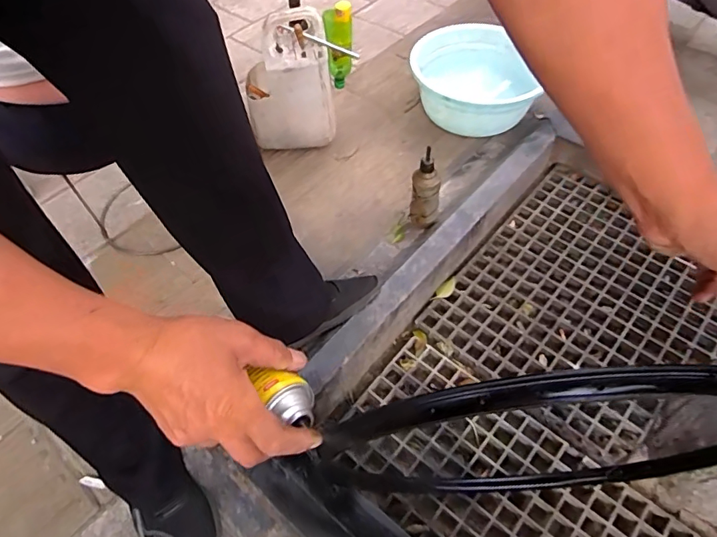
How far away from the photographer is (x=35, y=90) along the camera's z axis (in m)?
0.69

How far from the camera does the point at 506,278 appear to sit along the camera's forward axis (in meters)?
1.10

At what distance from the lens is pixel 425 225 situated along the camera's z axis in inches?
44.28

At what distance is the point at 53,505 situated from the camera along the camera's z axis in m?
0.80

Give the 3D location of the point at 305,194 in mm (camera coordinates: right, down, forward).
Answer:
(-133, -187, 1205)

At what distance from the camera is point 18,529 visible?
30.67 inches

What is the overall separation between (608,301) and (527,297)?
0.17 metres

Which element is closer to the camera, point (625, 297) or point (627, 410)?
point (627, 410)

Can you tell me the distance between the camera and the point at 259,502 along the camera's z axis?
79.1 centimetres

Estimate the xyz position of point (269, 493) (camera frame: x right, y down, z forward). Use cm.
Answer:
(-14.8, 37.3, 78.7)

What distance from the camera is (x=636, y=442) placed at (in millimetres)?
874

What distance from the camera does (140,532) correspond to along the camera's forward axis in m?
0.74

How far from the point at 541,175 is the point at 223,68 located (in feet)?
3.13

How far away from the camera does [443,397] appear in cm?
43.6

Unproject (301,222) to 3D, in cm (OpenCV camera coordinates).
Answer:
(-13.7, -11.2, 114.9)

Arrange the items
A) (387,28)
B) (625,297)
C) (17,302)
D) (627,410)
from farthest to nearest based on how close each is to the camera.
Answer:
1. (387,28)
2. (625,297)
3. (627,410)
4. (17,302)

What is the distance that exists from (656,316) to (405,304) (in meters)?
0.55

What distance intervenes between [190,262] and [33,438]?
0.44 m

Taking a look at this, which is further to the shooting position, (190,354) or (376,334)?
(376,334)

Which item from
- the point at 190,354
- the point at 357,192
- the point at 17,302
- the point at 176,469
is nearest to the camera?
the point at 17,302

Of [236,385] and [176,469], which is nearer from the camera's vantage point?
[236,385]

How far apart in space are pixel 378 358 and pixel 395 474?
236 mm

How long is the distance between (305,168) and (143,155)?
680mm
